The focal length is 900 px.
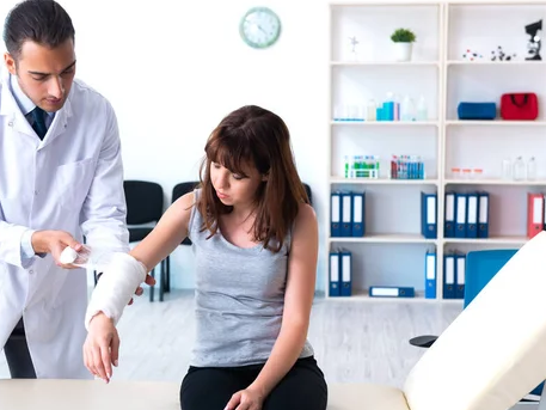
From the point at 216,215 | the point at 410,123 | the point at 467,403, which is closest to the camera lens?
the point at 467,403

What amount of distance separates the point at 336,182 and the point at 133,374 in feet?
6.16

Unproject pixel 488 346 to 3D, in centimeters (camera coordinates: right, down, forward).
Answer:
(43, 29, 183)

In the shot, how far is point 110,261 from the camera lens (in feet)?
6.78

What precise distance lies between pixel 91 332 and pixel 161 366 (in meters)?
2.14

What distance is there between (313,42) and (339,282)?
141cm

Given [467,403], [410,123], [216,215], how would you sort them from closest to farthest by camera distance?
[467,403], [216,215], [410,123]

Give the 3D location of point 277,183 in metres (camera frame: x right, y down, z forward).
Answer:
(0.01, -0.05, 2.04)

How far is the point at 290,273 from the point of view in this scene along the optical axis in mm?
2056

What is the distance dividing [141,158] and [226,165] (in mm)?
3496

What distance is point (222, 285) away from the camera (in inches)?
81.4

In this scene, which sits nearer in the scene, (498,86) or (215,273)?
(215,273)

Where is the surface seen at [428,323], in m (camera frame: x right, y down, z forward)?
(0.81, 0.62, 4.75)

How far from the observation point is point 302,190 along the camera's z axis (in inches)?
82.0

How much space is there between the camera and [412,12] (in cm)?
523

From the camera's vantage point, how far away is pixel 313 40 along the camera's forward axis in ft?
17.3

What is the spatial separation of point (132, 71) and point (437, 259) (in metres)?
2.11

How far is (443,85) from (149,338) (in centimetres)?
215

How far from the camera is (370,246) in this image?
5.42 metres

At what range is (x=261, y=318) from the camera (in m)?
2.04

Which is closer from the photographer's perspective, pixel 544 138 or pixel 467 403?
pixel 467 403

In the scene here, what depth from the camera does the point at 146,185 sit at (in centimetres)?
537

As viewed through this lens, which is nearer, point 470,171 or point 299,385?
point 299,385
